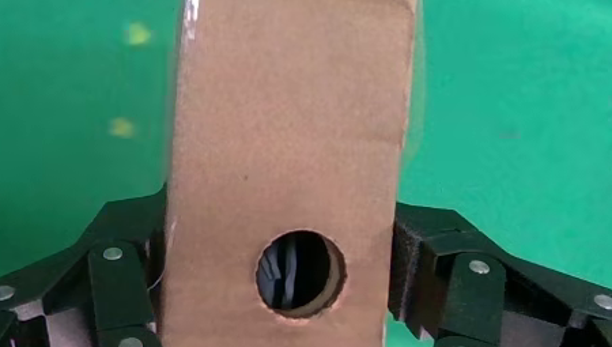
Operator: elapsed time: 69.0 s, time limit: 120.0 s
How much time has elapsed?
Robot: 69.0 s
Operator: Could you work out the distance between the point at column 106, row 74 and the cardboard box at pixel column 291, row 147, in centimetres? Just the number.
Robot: 27.5
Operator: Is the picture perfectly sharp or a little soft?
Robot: A little soft
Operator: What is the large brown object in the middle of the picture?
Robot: A cardboard box
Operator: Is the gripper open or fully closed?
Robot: The gripper is open, with its fingers on either side of a box.
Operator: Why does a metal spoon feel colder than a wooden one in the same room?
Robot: Metal conducts heat away from your hand faster than wood does.
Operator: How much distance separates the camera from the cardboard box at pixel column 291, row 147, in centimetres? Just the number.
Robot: 12.5
